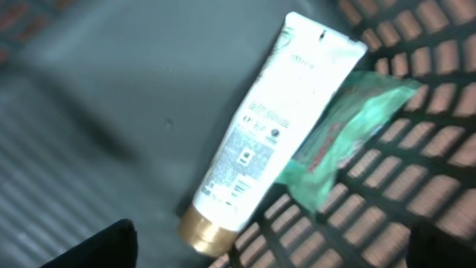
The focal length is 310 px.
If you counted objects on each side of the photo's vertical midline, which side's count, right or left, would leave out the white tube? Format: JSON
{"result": "left"}

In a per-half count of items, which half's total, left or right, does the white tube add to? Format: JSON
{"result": "right"}

